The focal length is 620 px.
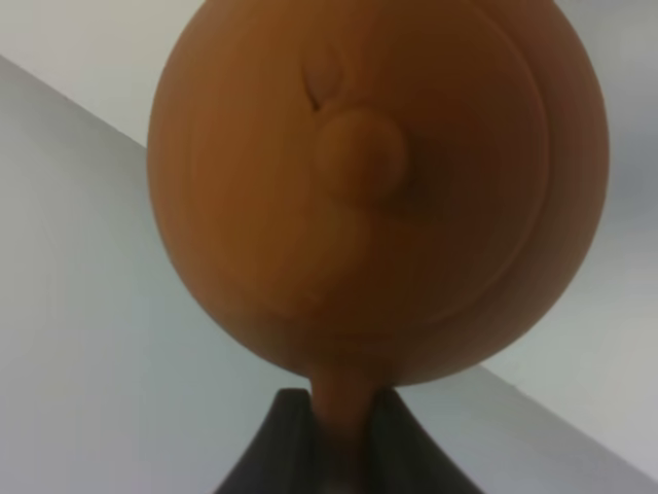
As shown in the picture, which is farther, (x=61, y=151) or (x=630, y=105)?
(x=61, y=151)

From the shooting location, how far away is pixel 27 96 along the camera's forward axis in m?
0.354

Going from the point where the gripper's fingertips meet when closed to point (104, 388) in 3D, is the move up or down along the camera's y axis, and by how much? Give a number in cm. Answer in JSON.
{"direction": "down", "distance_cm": 3.6}

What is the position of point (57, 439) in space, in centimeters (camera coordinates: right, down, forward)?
(-12.6, 8.6, 28.7)

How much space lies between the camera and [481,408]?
1.104 ft

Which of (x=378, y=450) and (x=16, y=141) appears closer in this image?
(x=378, y=450)

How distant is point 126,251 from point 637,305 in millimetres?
250

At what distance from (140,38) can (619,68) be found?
0.672ft

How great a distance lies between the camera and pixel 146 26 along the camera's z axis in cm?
28.0

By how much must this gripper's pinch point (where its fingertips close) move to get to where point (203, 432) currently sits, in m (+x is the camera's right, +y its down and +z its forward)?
(-0.069, 0.060, 0.187)

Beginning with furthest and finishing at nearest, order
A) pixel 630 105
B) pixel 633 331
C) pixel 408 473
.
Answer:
pixel 633 331, pixel 630 105, pixel 408 473

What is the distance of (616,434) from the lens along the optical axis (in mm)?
314

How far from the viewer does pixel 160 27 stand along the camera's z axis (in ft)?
0.904

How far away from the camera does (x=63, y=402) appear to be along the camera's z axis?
29.4 centimetres

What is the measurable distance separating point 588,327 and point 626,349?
0.058 feet

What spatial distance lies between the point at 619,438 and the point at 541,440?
0.123 ft

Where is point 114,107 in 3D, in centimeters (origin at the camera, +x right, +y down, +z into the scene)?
(-11.8, -7.7, 33.6)

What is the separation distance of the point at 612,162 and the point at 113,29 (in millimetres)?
225

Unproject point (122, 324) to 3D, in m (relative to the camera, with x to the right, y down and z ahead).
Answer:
(-0.108, 0.038, 0.320)

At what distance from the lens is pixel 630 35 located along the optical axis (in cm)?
18.2

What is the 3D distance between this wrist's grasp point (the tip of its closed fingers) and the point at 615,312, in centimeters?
17.6

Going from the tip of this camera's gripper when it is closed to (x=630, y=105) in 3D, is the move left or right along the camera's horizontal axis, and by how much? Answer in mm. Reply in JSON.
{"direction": "right", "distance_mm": 89}

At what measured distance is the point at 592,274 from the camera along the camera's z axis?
252 mm

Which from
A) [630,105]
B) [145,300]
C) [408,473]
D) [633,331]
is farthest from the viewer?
[145,300]

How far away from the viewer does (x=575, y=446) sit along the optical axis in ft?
1.072

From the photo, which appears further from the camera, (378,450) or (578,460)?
(578,460)

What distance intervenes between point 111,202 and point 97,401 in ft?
0.358
